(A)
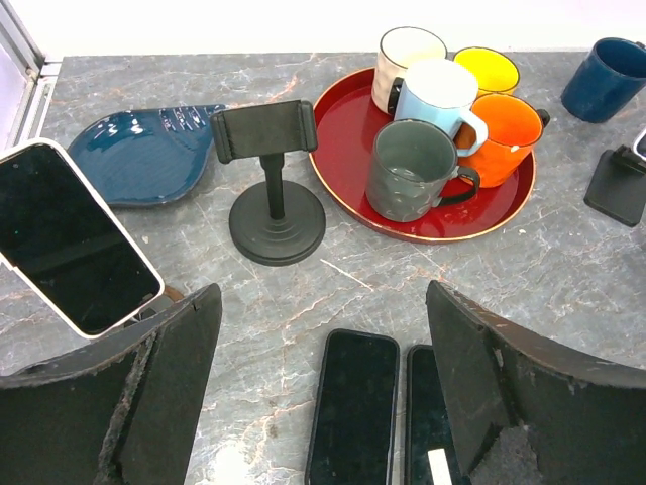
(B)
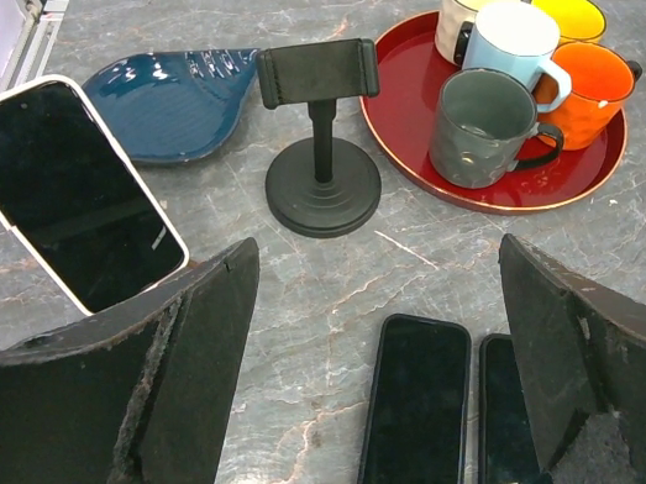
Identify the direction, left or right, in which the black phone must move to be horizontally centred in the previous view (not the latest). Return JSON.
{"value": "left"}

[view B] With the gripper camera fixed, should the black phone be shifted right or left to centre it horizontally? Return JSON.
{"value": "left"}

